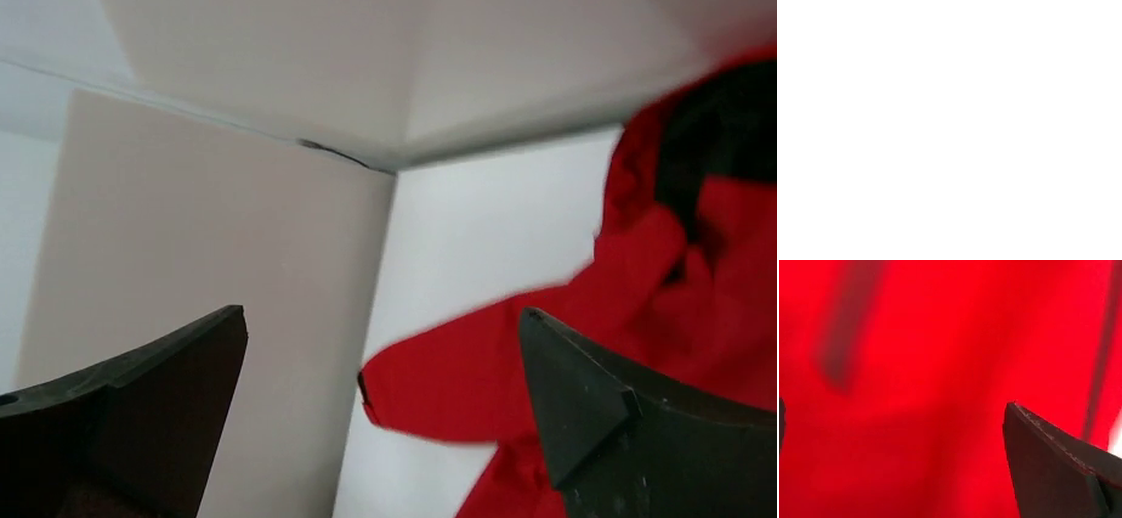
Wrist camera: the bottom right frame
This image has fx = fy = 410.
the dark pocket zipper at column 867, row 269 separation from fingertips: 4.6 inches
